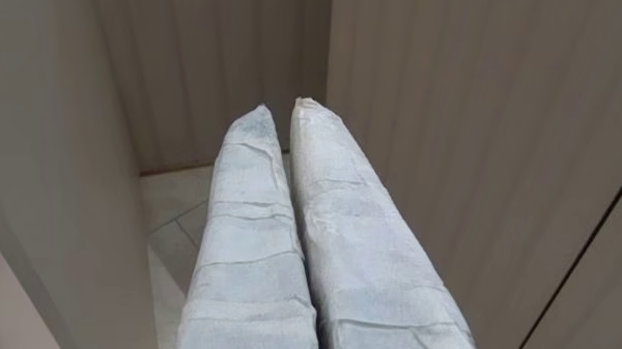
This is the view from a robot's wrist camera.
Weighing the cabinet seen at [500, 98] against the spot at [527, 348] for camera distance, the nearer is the cabinet seen at [500, 98].
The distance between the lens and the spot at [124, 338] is 28.4 inches.
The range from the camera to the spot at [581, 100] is 23.4 inches.
